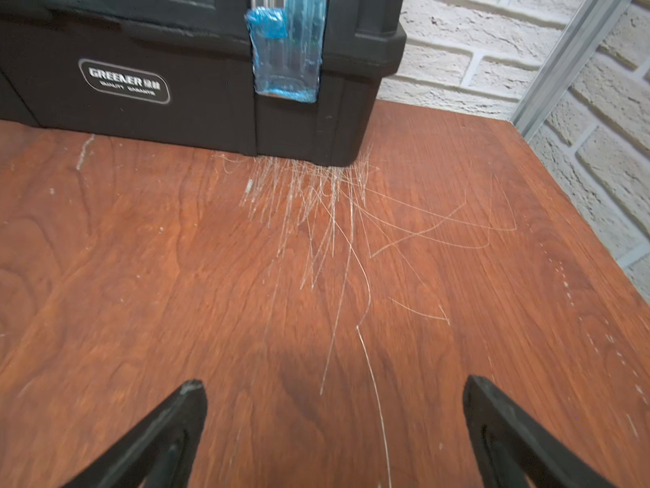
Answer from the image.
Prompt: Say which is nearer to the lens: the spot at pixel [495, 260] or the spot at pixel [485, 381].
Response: spot at pixel [485, 381]

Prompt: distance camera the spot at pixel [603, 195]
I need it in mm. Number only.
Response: 321

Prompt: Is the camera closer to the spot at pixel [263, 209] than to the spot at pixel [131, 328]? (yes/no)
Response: no

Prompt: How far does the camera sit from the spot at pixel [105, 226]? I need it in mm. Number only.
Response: 199

